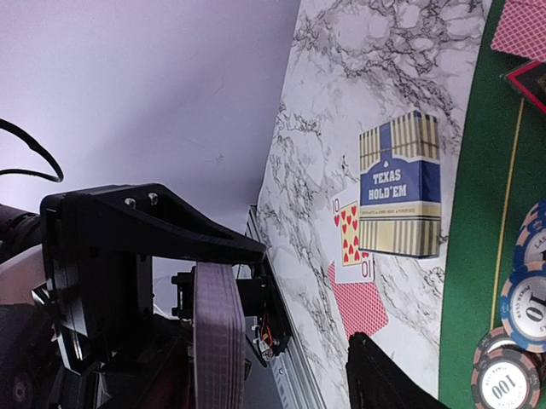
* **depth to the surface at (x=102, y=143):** 490 mm.
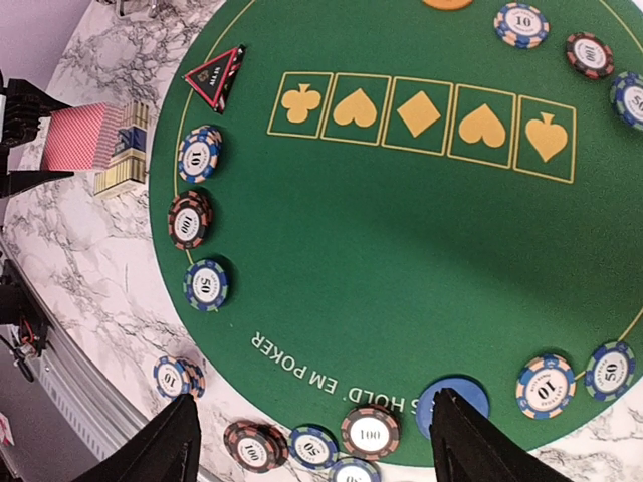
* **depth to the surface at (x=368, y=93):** 234 mm.
